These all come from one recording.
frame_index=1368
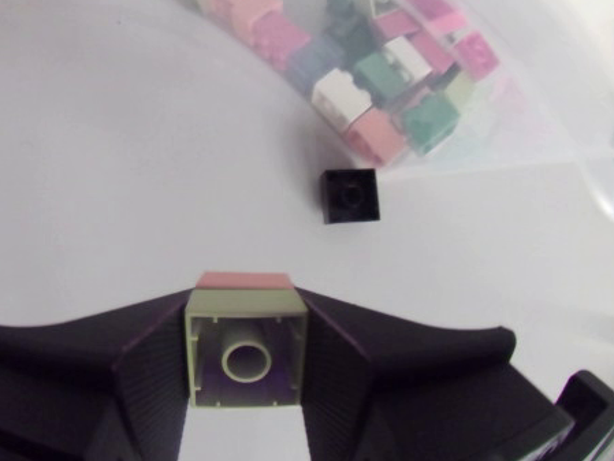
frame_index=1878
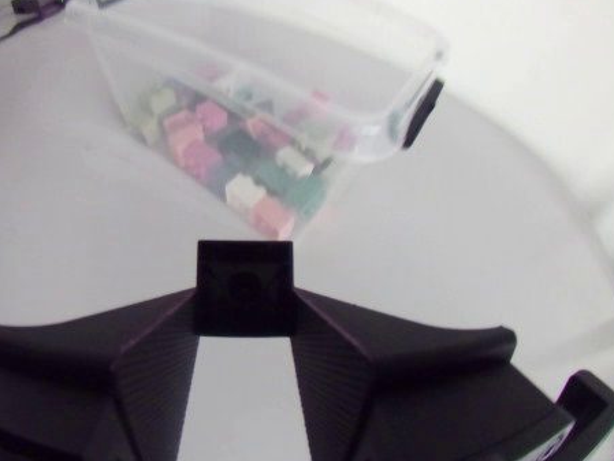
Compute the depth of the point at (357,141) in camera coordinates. About 0.116m
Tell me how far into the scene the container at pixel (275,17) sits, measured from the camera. About 0.263m
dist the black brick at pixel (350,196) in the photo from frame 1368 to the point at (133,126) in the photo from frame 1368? About 0.157m
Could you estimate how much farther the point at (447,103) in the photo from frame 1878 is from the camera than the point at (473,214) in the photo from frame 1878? About 0.122m
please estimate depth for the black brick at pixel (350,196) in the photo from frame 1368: About 0.184m
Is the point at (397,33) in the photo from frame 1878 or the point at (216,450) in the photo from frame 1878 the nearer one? The point at (216,450) in the photo from frame 1878
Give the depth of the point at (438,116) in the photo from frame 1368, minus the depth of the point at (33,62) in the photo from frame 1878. -0.171m
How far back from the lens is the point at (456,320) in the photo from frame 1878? About 0.280m
